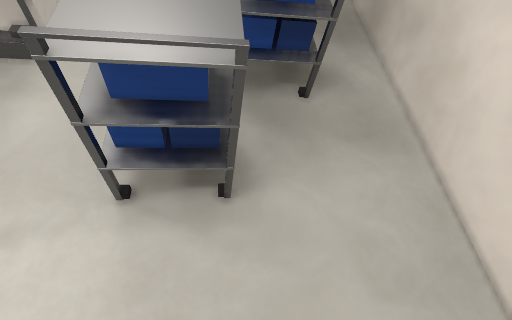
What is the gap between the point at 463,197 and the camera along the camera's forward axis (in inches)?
68.10

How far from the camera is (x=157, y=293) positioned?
1.327 meters

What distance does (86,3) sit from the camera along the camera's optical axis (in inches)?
38.46

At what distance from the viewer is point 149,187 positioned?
5.287 feet

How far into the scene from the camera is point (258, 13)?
1.599 meters

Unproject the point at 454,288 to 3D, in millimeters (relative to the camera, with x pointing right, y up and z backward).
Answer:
(1014, -656, -1512)

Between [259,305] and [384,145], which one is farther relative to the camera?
[384,145]

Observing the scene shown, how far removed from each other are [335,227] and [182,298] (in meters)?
0.856

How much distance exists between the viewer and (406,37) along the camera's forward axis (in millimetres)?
2231

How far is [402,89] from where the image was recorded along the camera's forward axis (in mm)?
2278

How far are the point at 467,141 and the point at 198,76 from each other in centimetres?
157.4

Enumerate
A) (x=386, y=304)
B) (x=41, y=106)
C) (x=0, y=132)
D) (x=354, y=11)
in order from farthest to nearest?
(x=354, y=11), (x=41, y=106), (x=0, y=132), (x=386, y=304)

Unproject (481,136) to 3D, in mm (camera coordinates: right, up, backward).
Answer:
(1230, 128, -1615)

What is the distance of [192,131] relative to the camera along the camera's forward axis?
1.304m

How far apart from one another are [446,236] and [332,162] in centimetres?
75.2

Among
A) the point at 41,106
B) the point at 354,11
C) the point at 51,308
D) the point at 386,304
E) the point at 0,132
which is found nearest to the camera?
the point at 51,308

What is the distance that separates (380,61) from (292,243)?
1.854 m

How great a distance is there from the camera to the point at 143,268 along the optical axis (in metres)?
1.378

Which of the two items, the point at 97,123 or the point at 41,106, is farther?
the point at 41,106

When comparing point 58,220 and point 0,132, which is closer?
point 58,220

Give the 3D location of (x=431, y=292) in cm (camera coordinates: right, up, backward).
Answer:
(88.1, -66.5, -148.5)

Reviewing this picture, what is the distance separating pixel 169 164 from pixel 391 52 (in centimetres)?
205.0

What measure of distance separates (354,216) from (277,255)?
509 millimetres
